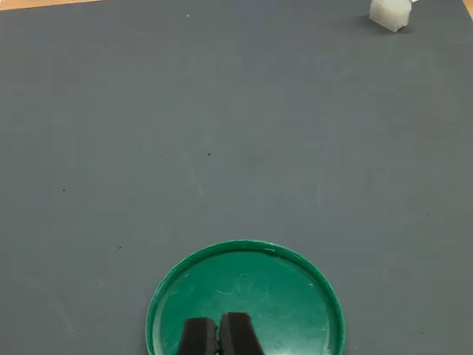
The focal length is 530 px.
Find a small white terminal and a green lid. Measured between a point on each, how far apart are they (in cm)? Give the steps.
Small white terminal: at (391, 13), depth ≈ 35.8 cm
Green lid: at (263, 294), depth ≈ 24.7 cm
Offset in the image plane ≈ 19.7 cm
Depth offset = 35.8 − 24.7 = 11.1 cm
Distance = √(offset in the image plane² + depth offset²) = √(19.7² + 11.1²) = 22.6 cm
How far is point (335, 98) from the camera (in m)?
0.329
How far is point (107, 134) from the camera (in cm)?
33.8
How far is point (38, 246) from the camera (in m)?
0.289
